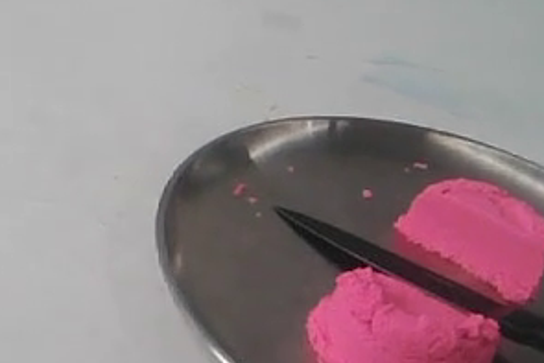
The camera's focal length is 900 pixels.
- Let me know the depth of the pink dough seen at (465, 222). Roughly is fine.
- Somewhere near 43 centimetres.
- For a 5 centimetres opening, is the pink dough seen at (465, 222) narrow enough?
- no
